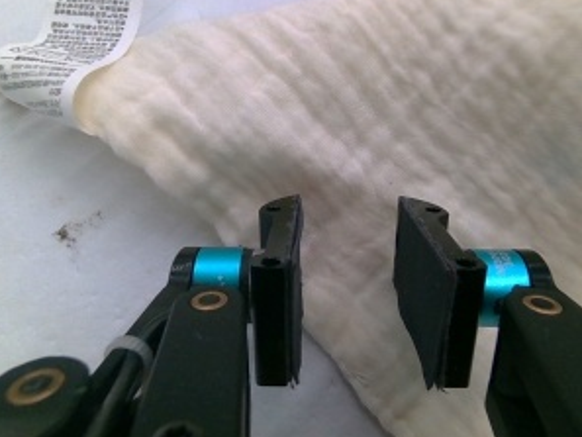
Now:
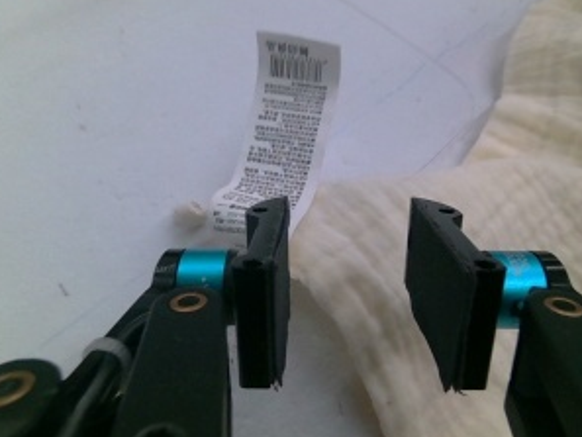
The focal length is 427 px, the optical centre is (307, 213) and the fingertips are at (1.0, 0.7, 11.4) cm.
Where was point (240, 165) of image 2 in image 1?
[46, 20]
